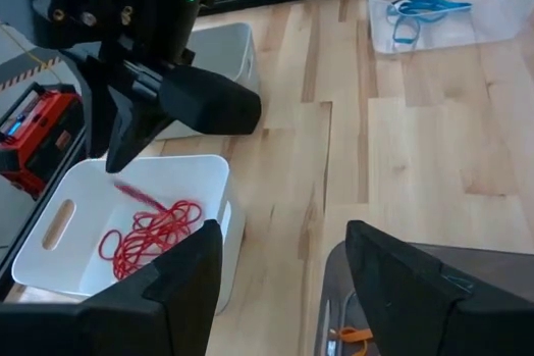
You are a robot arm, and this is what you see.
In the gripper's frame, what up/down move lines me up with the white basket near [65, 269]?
down: 15.6 cm
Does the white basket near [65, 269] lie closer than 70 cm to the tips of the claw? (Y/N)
Y
